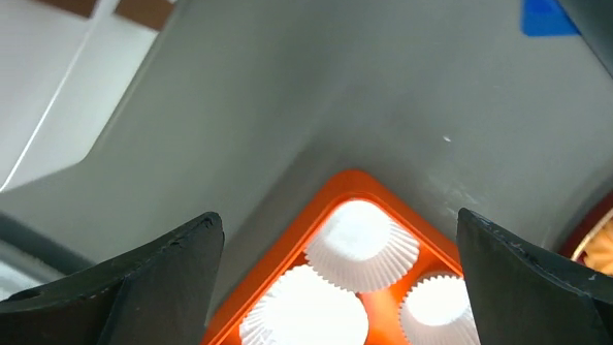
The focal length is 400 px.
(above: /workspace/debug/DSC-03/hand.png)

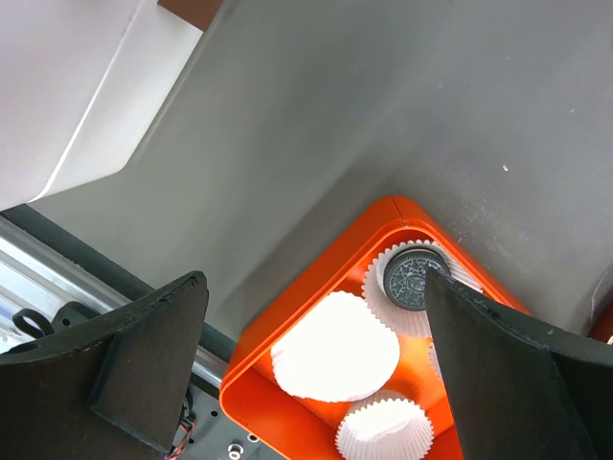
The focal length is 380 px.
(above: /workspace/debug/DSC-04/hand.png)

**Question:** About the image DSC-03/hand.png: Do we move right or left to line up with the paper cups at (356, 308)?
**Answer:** right

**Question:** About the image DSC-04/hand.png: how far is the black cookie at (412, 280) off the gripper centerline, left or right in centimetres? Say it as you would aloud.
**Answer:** right: seven centimetres

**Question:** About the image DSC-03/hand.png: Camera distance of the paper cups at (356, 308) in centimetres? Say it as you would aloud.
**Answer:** thirty centimetres

